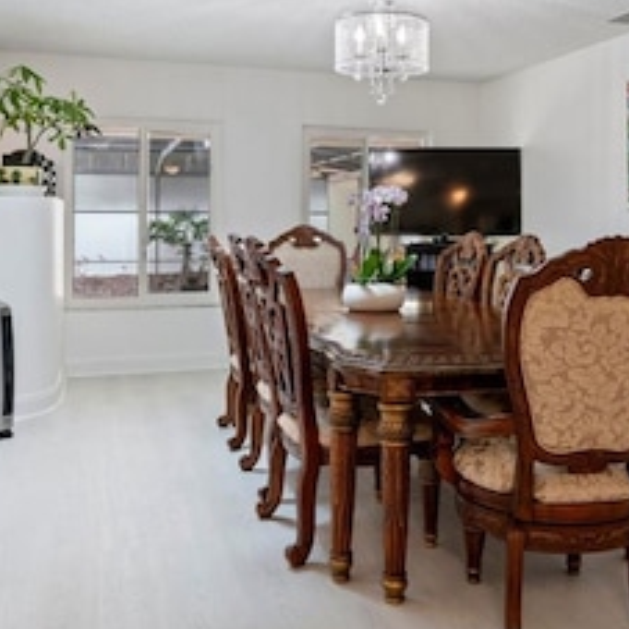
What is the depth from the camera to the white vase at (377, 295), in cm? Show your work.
Edges: (341, 297), (405, 298)
Real size parallel to the image plane ≈ 28.6 cm
Apparent size = √((405 - 341)² + (298 - 297)²) = 64 px
Focal length ≈ 810 px
Depth = focal length × real size / apparent size = 810 × 28.6 / 64 = 362.0 cm
